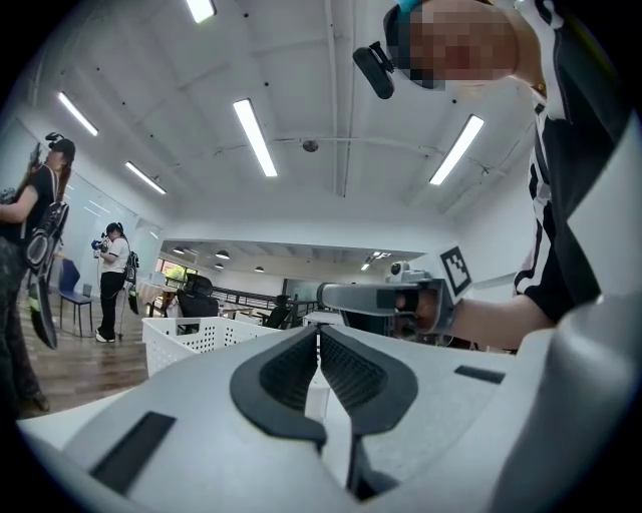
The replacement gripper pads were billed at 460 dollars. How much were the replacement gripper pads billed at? 460 dollars
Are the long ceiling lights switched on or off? Switched on
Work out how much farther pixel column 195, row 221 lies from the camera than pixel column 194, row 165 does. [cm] It's 85 centimetres deeper.
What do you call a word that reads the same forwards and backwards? It is called a palindrome.
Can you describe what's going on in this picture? This is a wide, fisheye view of a bright indoor room with a white ceiling and a wood-look floor. A person leans in close on the right holding a grey device, while two other people wearing gear stand on the left. Dark gripper jaws fill the foreground, with a white basket and some chairs beyond them.
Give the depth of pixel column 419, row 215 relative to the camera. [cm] Looks like 309 centimetres.
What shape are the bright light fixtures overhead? They are long, thin rectangles.
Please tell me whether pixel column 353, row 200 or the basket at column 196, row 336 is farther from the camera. I'd go with pixel column 353, row 200.
